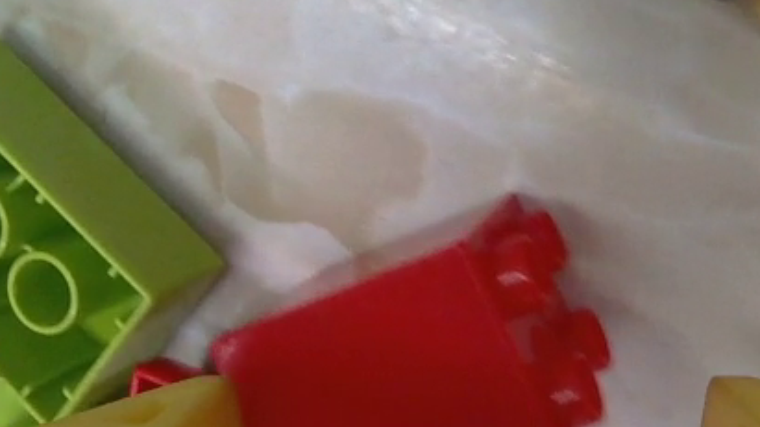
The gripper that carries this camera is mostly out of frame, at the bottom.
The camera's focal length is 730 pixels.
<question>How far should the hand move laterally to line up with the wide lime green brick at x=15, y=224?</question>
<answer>72 mm left</answer>
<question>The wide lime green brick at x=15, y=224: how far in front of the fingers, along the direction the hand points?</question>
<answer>28 mm</answer>
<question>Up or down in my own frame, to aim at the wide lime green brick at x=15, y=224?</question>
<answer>up</answer>
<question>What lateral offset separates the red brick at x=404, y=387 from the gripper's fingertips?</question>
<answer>9 mm left</answer>
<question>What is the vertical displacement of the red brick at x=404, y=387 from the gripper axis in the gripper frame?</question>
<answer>3 mm up</answer>
